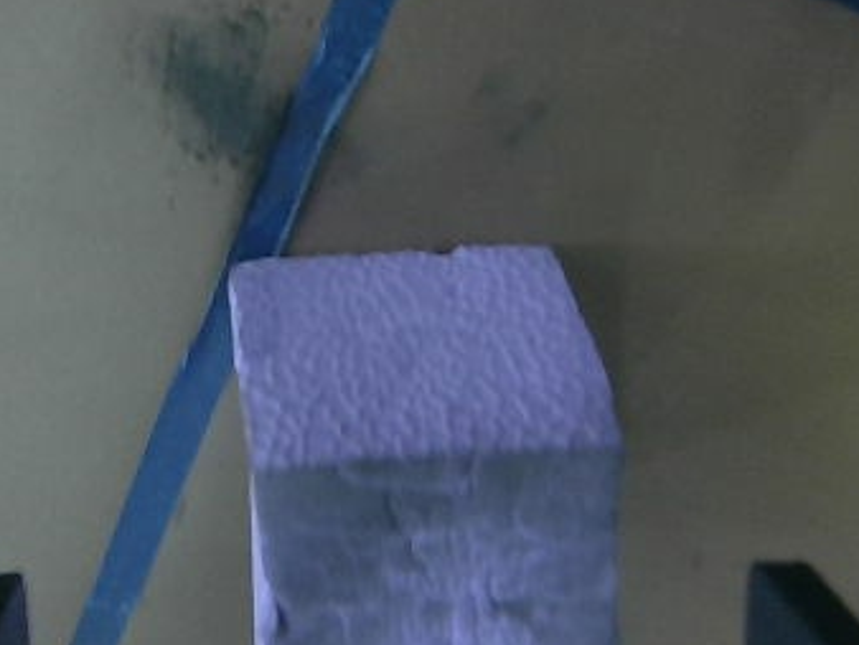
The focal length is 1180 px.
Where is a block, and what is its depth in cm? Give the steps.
Position in the image: (423, 392)
Endpoints: (252, 520), (615, 496)
Size in the image = sqrt((615 - 252)**2 + (520 - 496)**2) = 364 px
Actual size ~ 5.2 cm
Distance from the camera = focal length * actual size / size in the image = 1180 * 5.2 / 364 = 16.9 cm
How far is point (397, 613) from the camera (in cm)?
17.6
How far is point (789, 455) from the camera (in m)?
0.239
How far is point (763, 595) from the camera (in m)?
0.139
